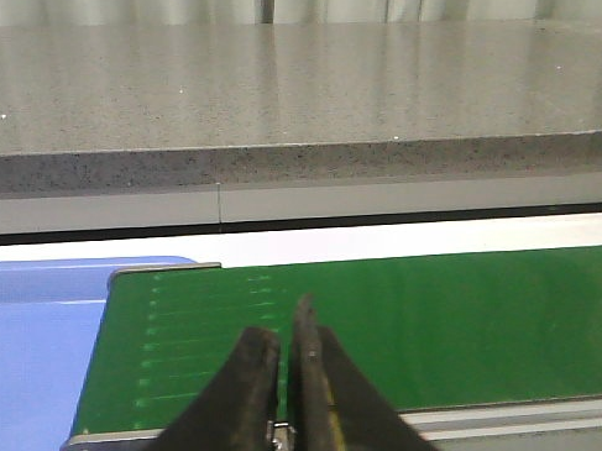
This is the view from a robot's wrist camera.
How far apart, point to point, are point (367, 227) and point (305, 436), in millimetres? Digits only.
554
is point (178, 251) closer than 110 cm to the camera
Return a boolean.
true
